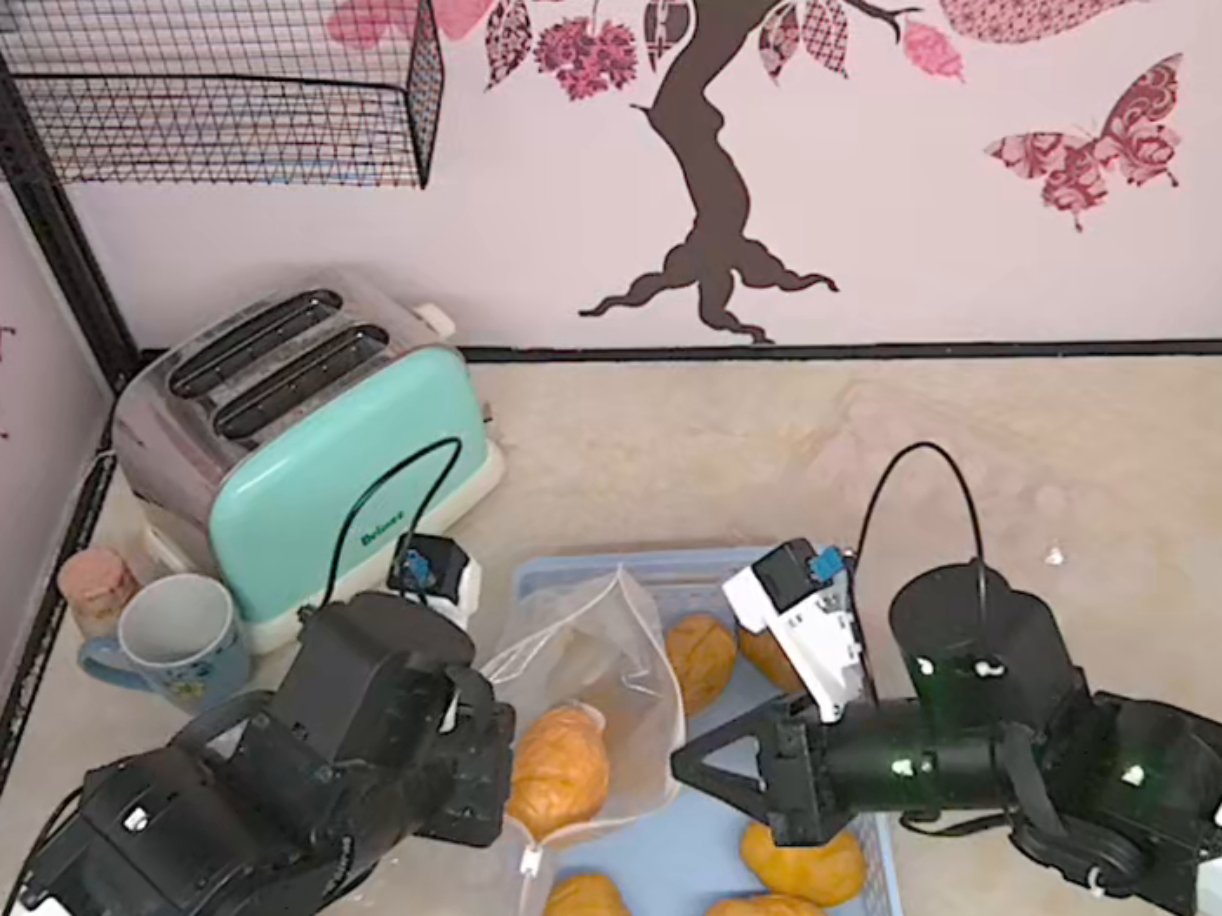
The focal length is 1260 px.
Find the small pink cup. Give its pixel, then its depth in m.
(98, 581), 0.933 m
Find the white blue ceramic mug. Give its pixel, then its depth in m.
(176, 624), 0.944 m
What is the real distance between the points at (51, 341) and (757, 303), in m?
0.663
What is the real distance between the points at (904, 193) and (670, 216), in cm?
21.8
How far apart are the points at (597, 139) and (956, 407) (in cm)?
41.4
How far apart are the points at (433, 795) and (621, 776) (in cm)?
18.4
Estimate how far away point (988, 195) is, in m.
1.156
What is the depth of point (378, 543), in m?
1.029
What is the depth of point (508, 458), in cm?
114.4
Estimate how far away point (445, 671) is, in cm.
51.0
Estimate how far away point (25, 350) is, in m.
1.080
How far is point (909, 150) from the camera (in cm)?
112.6
